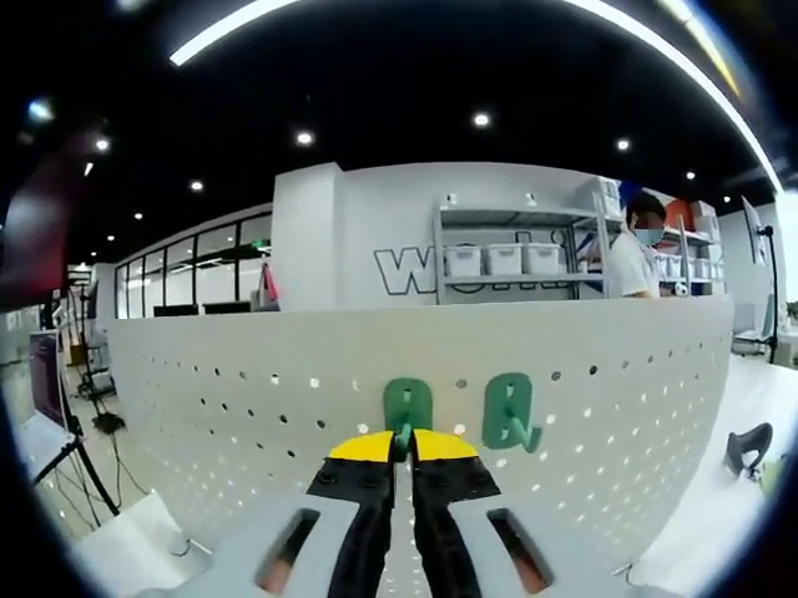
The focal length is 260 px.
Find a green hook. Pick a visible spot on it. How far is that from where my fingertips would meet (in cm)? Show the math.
Where the fingertips would meet: pixel (424, 415), depth ≈ 12.8 cm
Green hook: pixel (408, 408), depth ≈ 12.7 cm
Ahead = object depth - fingertip depth = 12.7 - 12.8 = -0.1 cm
Right of the fingertips ≈ -0.9 cm
Down from the fingertips ≈ -0.5 cm
Straight-line distance = √(ahead² + right² + down²) = √((-0.1)² + (-0.9)² + (-0.5)²) = 1.0 cm
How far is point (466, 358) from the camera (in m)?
0.123
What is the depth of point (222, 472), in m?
0.150
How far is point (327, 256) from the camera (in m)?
2.338
